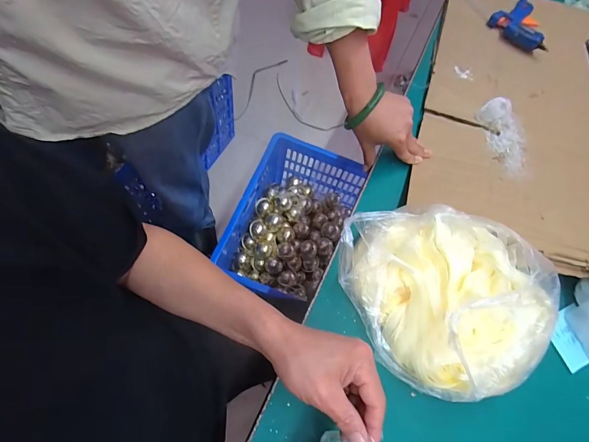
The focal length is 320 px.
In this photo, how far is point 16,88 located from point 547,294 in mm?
730

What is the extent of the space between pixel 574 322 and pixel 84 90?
775 millimetres

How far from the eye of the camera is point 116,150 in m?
0.54

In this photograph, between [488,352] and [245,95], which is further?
[245,95]

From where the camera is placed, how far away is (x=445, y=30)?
742 millimetres

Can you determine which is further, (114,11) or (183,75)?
(183,75)

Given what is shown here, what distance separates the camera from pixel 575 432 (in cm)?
43.5

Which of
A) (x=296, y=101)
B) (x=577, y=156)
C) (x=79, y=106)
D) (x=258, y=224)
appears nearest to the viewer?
(x=79, y=106)

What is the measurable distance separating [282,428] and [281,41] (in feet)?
6.00

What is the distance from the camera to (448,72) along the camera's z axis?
67.1 cm

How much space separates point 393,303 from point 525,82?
0.59 metres

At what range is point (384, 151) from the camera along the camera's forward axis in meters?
0.56

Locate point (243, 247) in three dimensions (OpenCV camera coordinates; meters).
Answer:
(-0.168, 0.091, 1.042)

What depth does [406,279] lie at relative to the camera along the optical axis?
16.44 inches

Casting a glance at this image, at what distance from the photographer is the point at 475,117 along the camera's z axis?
2.016 feet

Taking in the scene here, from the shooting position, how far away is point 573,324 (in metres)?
0.48

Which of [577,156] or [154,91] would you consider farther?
[577,156]

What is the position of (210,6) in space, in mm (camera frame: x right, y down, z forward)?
(-110, -277, 432)

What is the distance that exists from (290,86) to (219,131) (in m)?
0.60

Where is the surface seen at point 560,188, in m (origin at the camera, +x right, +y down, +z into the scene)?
(0.456, -0.054, 0.557)

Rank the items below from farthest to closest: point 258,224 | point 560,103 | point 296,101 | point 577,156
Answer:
point 296,101
point 258,224
point 560,103
point 577,156

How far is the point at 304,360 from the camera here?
0.966 feet

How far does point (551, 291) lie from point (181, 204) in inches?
29.13
